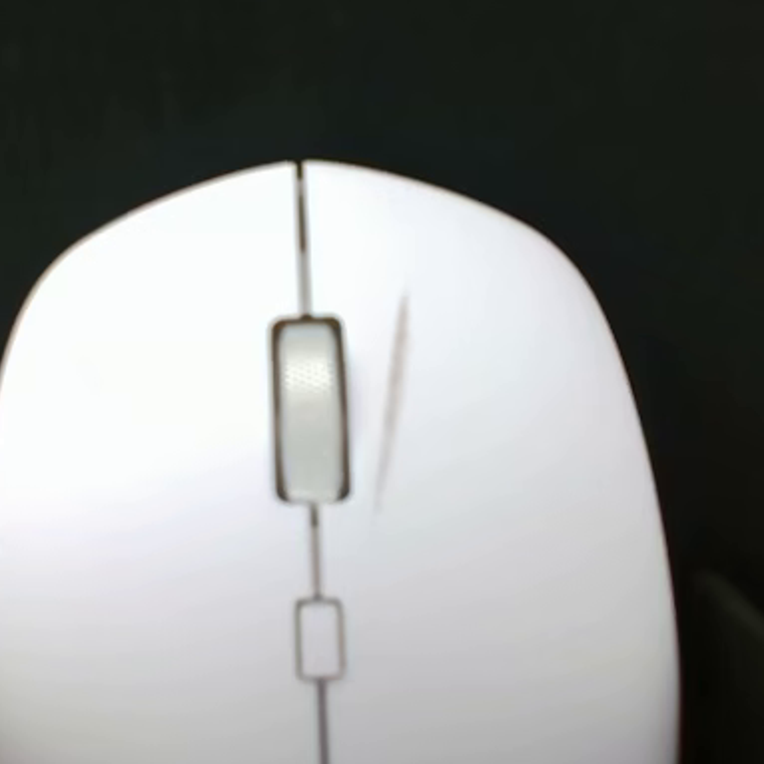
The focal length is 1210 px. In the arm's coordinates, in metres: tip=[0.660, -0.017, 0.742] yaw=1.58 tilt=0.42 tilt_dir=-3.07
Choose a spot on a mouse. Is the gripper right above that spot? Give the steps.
Mouse: pixel (318, 531)
Where the gripper would land: (285, 633)
Offset right in the picture ~ 0.001 m
Offset up in the picture ~ 0.014 m
Picture right, in the arm's axes = (cos(yaw), sin(yaw)) = (cos(1.58), sin(1.58)) = (-0.009, 1.000)
Picture up, in the arm's axes = (-sin(yaw), cos(yaw)) = (-1.000, -0.009)
Move = offset right * picture right + offset up * picture up = 0.001 * (-0.009, 1.000) + 0.014 * (-1.000, -0.009) = (-0.014, 0.001) m
New position = tip + move = (0.660, -0.017) + (-0.014, 0.001) = (0.646, -0.016) m
Length of the move = sqrt((-0.014)**2 + 0.001**2) = 0.014 m
Lined up (within 0.02 m)? 0.014 < 0.02, so yes
